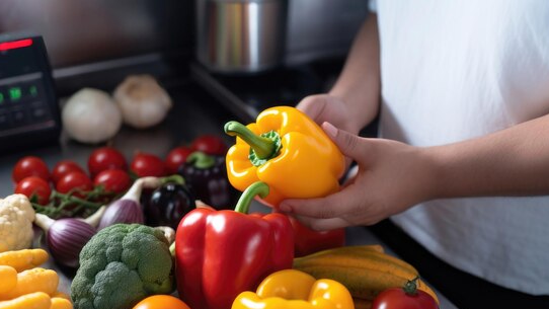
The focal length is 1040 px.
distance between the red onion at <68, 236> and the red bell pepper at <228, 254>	16 centimetres
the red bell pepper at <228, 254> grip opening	8 centimetres
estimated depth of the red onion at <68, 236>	87 centimetres
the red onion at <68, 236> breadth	6 centimetres
